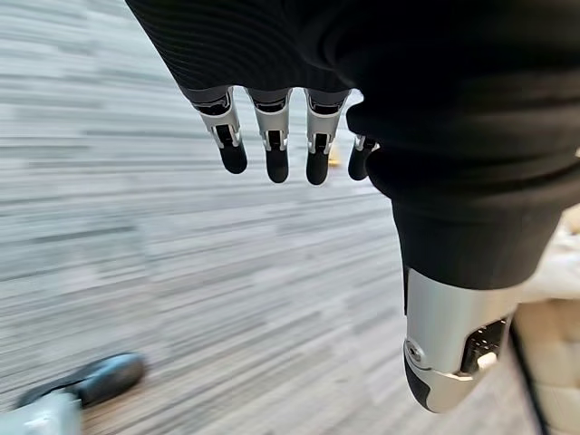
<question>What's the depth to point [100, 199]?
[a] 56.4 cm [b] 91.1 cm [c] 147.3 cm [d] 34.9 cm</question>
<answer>[a] 56.4 cm</answer>
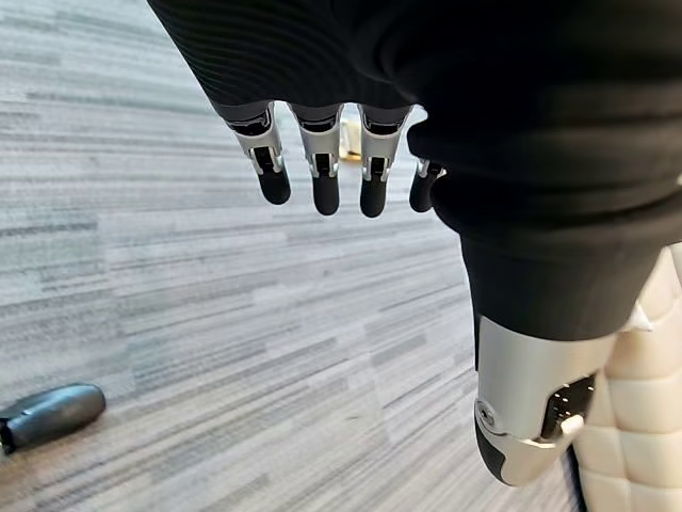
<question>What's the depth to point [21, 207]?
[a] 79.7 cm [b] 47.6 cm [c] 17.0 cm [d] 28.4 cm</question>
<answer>[b] 47.6 cm</answer>
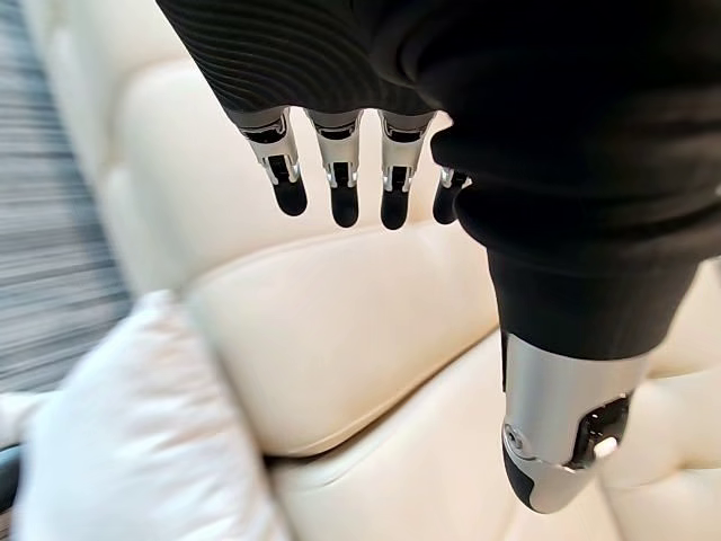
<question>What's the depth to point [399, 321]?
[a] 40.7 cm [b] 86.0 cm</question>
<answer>[a] 40.7 cm</answer>
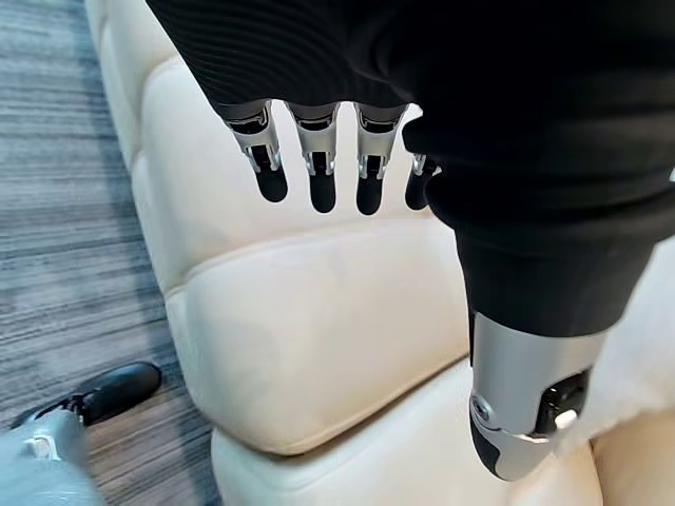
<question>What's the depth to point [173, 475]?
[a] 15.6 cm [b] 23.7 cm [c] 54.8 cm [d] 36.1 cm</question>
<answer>[c] 54.8 cm</answer>
